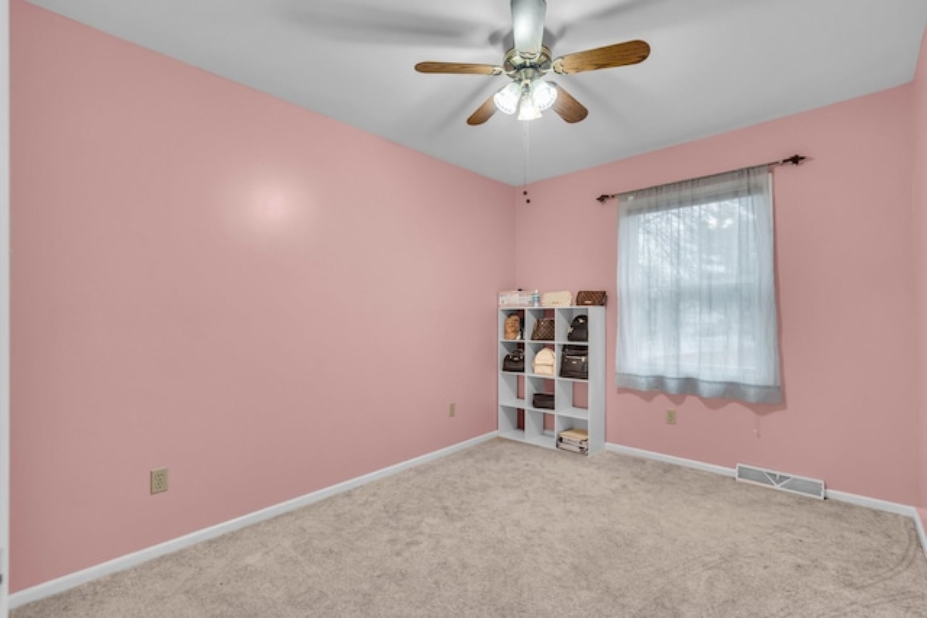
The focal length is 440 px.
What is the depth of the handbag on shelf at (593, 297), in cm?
400.8
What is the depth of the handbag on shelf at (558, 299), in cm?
416.8
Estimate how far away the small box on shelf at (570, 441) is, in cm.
392.1
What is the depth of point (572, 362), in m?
3.992
